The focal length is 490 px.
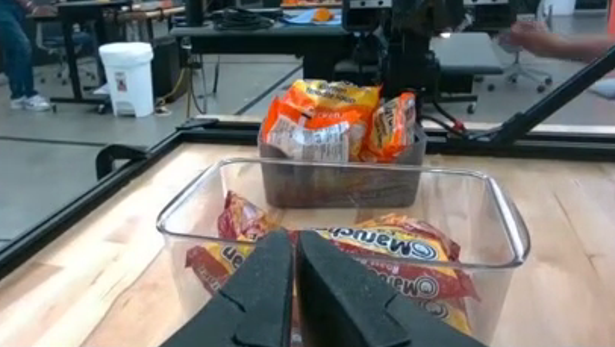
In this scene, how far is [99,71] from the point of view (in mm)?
4564

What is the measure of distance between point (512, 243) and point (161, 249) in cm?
33.3

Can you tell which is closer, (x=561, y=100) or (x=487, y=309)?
(x=487, y=309)

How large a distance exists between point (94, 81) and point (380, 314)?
16.702 feet

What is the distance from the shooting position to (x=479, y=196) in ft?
1.38

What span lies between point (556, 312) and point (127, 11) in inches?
178.69

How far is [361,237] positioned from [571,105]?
0.58 meters

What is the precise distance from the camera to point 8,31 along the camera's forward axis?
3.97 meters

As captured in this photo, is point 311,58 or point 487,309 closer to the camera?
point 487,309

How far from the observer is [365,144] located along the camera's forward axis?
577 millimetres

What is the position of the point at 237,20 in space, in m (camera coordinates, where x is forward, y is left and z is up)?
(1.234, 0.183, 0.391)

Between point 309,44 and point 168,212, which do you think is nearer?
point 168,212

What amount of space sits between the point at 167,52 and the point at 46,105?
128.1 cm

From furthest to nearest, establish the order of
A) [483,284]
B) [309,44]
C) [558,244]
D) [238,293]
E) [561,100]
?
[309,44] > [561,100] > [558,244] > [483,284] > [238,293]

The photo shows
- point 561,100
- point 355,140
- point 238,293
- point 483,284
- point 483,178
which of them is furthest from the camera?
point 561,100

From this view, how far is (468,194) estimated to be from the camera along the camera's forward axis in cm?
43.4

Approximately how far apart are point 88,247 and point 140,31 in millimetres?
4651

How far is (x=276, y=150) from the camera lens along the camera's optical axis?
21.91 inches

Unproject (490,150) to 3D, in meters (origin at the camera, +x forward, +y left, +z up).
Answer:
(0.739, -0.258, 0.033)

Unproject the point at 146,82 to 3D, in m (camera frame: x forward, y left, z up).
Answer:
(4.018, 1.374, 0.773)

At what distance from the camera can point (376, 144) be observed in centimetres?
57.9

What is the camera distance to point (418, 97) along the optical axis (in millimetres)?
680

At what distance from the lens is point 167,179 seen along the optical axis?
66.6 cm
